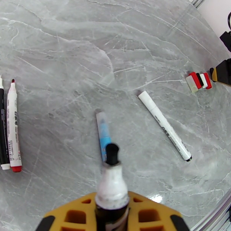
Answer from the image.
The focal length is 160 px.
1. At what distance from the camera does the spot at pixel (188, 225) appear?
I'd say 224 mm.
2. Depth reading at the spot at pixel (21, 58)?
It's 214 mm away.
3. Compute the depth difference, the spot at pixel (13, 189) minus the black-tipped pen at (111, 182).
The spot at pixel (13, 189) sits 104 mm further back.
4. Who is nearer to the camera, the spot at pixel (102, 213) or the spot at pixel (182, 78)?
Looks like the spot at pixel (102, 213).
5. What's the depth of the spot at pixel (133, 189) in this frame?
It's 215 mm away.
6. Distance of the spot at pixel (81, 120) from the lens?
About 219 mm.
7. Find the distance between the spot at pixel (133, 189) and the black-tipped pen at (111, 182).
roughly 181 mm
